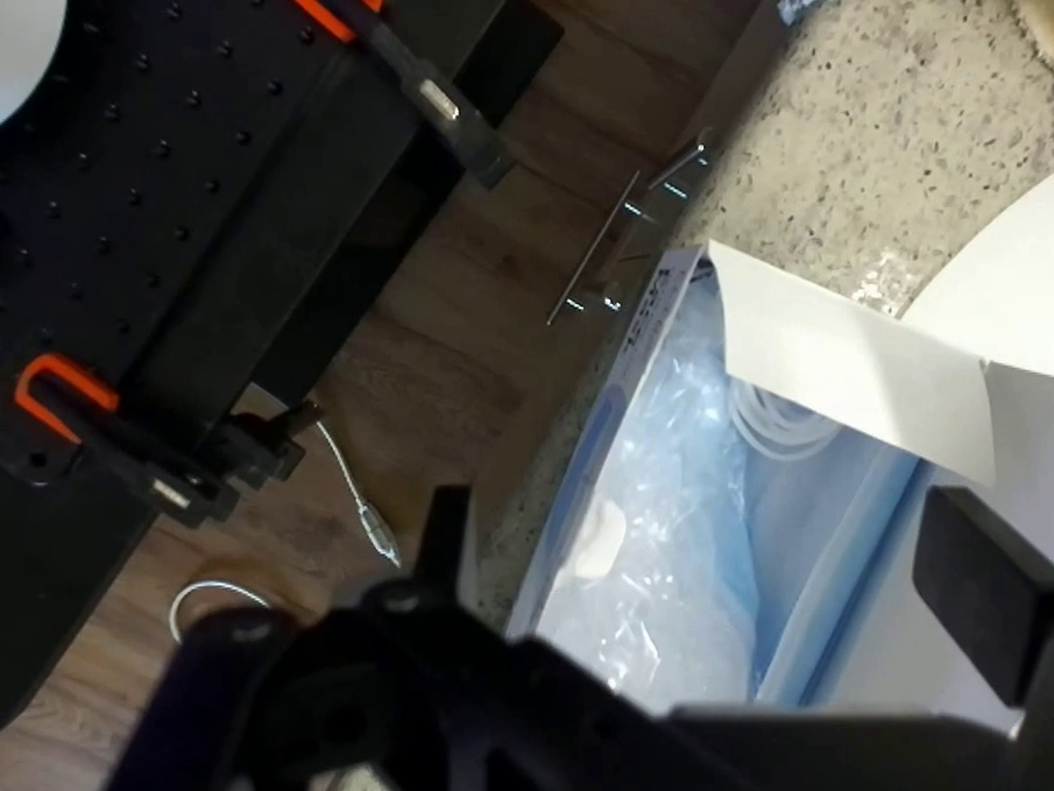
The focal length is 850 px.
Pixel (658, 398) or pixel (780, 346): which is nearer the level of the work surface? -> Pixel (658, 398) is lower.
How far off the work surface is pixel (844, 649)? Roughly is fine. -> Its height is 12 centimeters.
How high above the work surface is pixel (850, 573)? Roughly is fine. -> Its height is 11 centimeters.
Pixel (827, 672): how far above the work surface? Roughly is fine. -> Its height is 12 centimeters.
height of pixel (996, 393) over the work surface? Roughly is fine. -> It's 13 centimeters up.
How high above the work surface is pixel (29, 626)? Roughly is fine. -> It's 0 centimeters up.
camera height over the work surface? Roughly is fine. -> It's 37 centimeters up.
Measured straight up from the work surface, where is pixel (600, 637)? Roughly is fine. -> It's 13 centimeters up.
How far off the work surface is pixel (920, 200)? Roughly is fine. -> It's 0 centimeters up.
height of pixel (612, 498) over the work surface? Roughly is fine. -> Its height is 12 centimeters.
